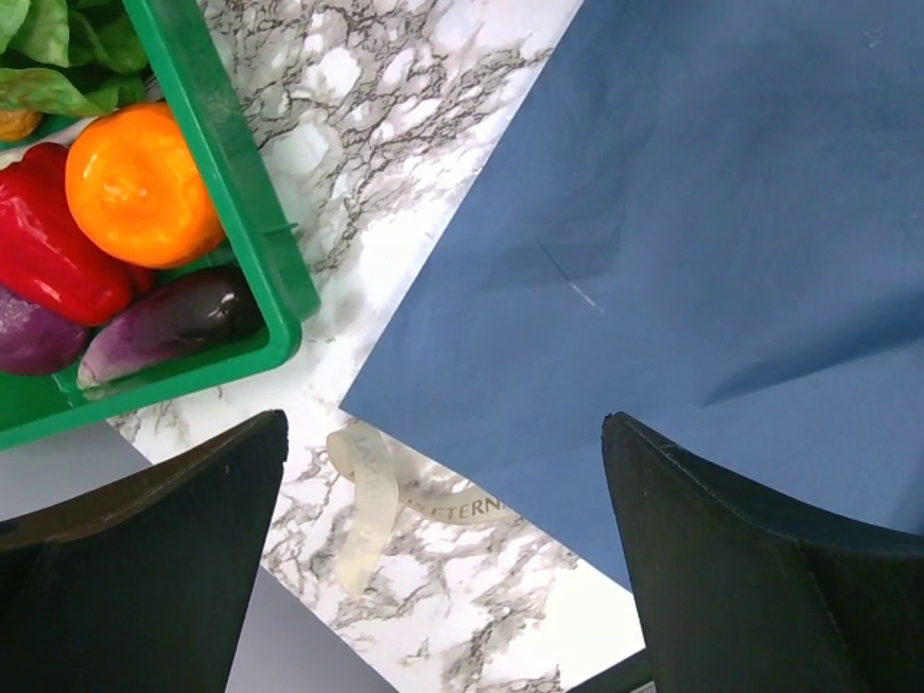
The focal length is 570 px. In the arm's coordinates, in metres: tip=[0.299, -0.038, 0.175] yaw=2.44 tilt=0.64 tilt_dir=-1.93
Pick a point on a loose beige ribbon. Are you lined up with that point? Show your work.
Loose beige ribbon: pixel (368, 498)
Going straight down, the gripper lands at: (528, 308)
Gap right in the image ≈ -0.087 m
Gap up in the image ≈ -0.111 m
Image right, in the arm's axes = (cos(yaw), sin(yaw)) = (cos(2.44), sin(2.44)) = (-0.764, 0.645)
Image up, in the arm's axes = (-sin(yaw), cos(yaw)) = (-0.645, -0.764)
Move = gap right * image right + gap up * image up = -0.087 * (-0.764, 0.645) + (-0.111) * (-0.645, -0.764) = (0.138, 0.029) m
Goal = tip + move = (0.299, -0.038) + (0.138, 0.029) = (0.437, -0.009) m
Length of the move = sqrt(0.138^2 + 0.029^2) = 0.141 m
Lined up (within 0.02 m)? 0.141 >= 0.02, so no
